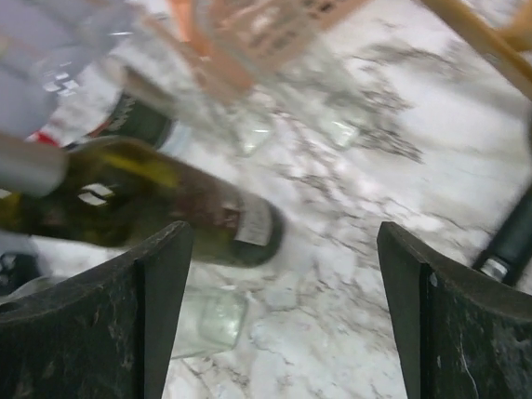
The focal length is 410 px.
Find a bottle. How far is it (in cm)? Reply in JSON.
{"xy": [99, 193], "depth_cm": 23.1}
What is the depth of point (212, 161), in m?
0.470
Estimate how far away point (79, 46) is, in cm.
38.9
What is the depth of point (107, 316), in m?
0.083
